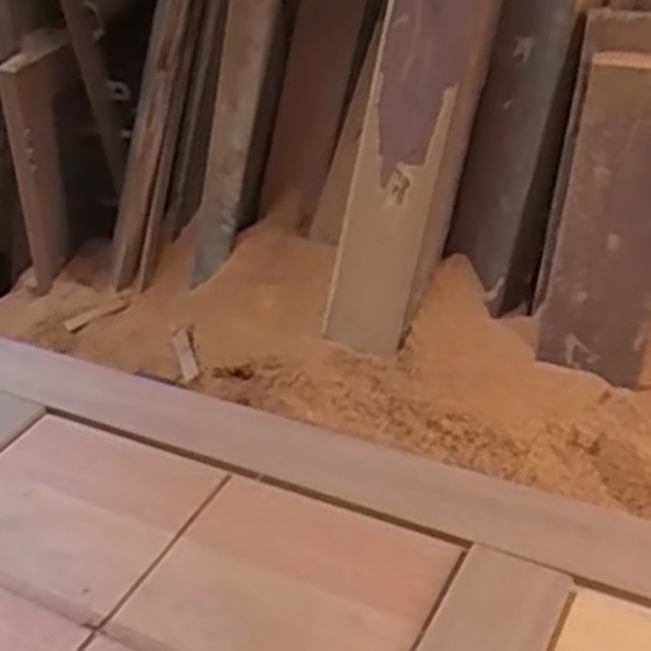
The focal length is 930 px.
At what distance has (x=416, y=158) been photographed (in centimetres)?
120.0

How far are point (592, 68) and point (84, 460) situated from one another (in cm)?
75.3

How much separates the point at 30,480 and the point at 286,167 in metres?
0.639

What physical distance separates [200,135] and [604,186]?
663 mm

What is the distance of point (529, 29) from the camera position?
1.121 metres

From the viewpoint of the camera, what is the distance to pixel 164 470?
3.613 ft

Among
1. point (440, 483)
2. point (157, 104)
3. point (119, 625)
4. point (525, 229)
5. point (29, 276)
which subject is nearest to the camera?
point (119, 625)

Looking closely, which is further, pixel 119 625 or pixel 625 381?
pixel 625 381

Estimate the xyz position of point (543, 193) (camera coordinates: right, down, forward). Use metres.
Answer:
(0.263, -0.159, 1.155)

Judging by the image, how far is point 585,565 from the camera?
36.93 inches

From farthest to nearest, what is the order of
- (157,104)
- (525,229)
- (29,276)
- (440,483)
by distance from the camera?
1. (29,276)
2. (157,104)
3. (525,229)
4. (440,483)

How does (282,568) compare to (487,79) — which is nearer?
(282,568)

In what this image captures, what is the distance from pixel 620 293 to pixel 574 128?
20.1 centimetres

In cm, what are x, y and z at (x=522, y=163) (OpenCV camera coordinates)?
(23.5, -19.4, 114.9)

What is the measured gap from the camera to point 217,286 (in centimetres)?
148.1

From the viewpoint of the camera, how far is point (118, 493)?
106.4 cm

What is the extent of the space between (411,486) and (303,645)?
0.240 metres

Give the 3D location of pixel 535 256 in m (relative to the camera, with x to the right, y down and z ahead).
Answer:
(0.261, -0.085, 1.186)

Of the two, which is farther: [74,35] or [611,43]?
[74,35]

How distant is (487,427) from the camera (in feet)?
3.786

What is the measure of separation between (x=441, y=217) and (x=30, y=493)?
0.617m

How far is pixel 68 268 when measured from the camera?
66.92 inches

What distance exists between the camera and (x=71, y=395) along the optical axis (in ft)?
4.040
